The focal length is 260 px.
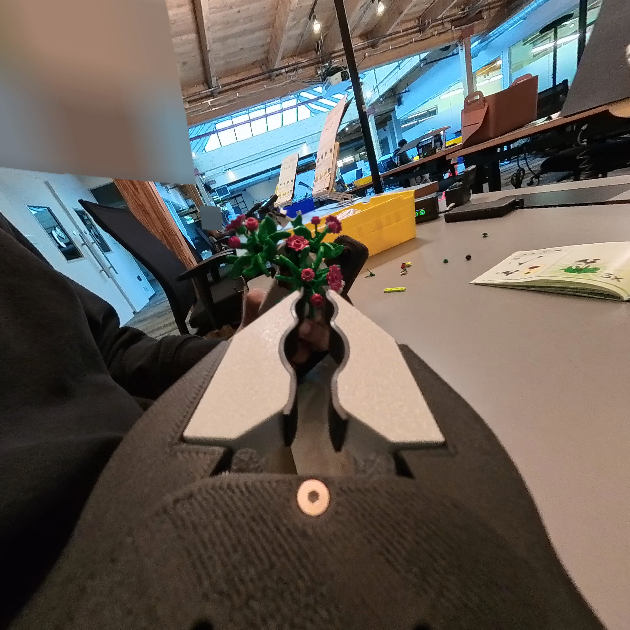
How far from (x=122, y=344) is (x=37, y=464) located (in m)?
0.261

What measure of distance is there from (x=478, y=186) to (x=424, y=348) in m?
2.841

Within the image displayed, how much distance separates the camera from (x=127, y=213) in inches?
49.44

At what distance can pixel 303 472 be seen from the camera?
0.615ft

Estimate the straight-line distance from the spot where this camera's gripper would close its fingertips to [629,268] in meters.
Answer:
0.307

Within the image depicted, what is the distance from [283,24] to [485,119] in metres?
3.882

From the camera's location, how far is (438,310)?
312mm

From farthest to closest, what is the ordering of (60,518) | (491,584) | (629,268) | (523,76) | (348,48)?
(523,76)
(348,48)
(629,268)
(60,518)
(491,584)

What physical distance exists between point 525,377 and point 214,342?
30.1 cm

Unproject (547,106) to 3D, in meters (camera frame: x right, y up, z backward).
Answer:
(2.509, 2.254, -2.856)

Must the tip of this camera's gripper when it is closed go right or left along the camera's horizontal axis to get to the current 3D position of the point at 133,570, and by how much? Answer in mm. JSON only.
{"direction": "left", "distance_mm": 28}

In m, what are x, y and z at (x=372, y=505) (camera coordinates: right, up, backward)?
(0.011, -0.035, -0.049)

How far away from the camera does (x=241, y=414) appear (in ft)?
0.228

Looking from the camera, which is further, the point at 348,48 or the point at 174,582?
the point at 348,48

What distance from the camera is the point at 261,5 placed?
3.668 meters

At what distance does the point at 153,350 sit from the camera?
1.070 ft

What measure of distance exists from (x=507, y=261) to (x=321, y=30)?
6.384 metres

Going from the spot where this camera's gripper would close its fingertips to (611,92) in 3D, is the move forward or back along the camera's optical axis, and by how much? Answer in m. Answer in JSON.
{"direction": "forward", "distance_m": 0.198}

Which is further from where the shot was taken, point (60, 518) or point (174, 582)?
point (60, 518)

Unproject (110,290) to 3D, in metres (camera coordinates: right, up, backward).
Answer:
(-3.350, 0.405, -4.322)

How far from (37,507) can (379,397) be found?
0.155m

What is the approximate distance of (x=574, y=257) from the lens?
28.9cm

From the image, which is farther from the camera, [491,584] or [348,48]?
[348,48]

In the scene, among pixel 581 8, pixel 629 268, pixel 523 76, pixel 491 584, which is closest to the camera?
pixel 491 584

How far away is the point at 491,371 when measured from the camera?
0.210 metres

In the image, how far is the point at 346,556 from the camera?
0.043 metres

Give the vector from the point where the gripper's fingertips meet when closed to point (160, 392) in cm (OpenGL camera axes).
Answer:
(-18.3, -10.7, -16.1)
